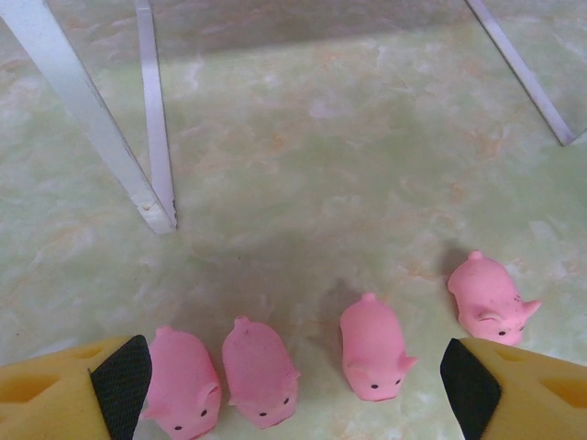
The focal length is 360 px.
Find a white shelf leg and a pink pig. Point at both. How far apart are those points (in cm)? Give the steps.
White shelf leg: pixel (29, 18), depth ≈ 9.0 cm
Pink pig: pixel (376, 362), depth ≈ 16.2 cm
Offset across the image ≈ 15.5 cm
Depth offset = 16.2 - 9.0 = 7.2 cm
Straight-line distance = √(offset across the image² + depth offset²) = √(15.5² + 7.2²) = 17.1 cm
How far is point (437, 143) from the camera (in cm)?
25.0
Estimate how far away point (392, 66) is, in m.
0.280
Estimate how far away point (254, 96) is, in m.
0.259
